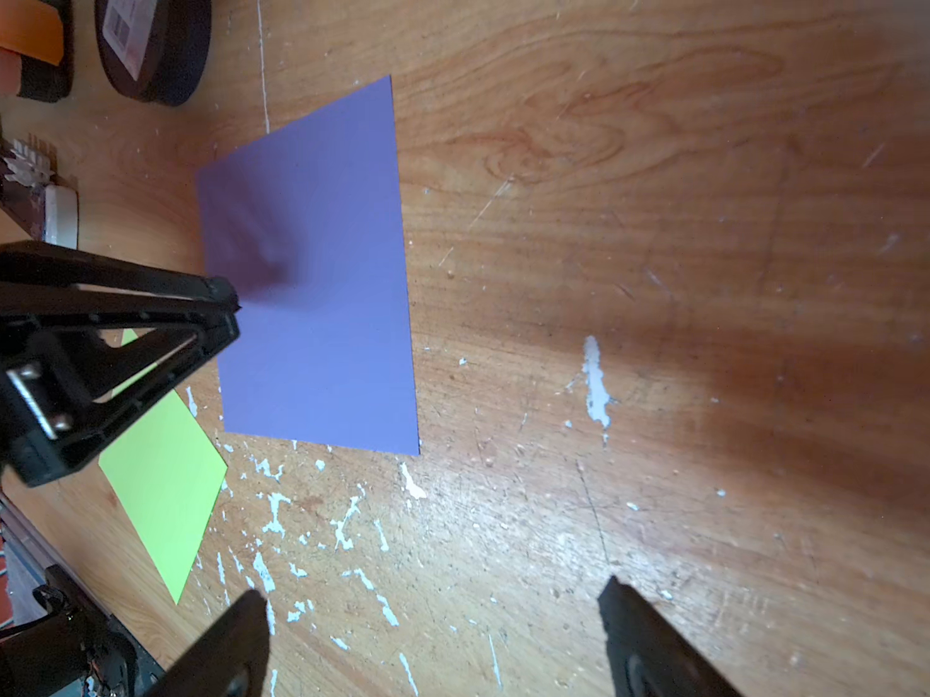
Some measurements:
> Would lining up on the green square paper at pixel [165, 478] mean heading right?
no
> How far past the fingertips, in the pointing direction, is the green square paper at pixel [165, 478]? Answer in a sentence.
The approach-axis offset between the TCP and the green square paper at pixel [165, 478] is 0.185 metres.
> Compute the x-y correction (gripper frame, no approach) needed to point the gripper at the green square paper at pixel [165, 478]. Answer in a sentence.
The alignment correction needed for the green square paper at pixel [165, 478] in the gripper's own frame is 0.204 metres left and 0.121 metres down.
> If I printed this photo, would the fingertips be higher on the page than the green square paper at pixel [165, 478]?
No.
